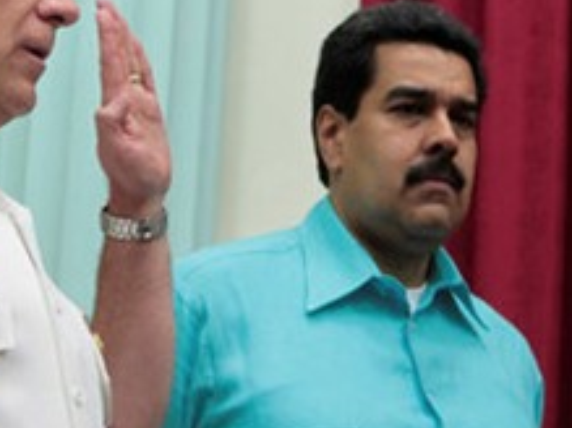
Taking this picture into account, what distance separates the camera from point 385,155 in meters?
2.40

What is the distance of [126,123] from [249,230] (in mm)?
1426

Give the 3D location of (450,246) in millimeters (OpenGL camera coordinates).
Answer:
(293, -58, -3182)

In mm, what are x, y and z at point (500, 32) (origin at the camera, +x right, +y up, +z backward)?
(377, 320, -3133)

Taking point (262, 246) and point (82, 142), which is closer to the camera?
point (262, 246)

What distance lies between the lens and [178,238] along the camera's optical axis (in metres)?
3.30

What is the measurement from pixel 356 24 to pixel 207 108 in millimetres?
891

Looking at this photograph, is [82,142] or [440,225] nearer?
[440,225]

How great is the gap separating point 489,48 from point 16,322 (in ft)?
5.53

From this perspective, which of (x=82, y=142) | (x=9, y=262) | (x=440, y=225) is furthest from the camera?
(x=82, y=142)

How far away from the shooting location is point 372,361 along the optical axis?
7.38ft

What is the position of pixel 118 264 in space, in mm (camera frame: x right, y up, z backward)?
(-182, -56, -1979)

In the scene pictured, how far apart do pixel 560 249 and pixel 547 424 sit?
303 millimetres

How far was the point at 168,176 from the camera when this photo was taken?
1983 mm

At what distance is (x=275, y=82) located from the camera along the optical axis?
3435mm

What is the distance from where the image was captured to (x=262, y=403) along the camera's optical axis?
7.15 feet

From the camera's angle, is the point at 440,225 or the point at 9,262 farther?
the point at 440,225

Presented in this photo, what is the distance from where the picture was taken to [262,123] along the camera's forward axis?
3.43 m

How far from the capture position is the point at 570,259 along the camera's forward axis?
3.09m

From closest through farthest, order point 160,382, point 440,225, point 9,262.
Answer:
point 9,262 < point 160,382 < point 440,225

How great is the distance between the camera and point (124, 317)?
6.46ft

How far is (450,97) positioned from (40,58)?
0.80 meters

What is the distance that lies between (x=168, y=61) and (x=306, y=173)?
33 cm
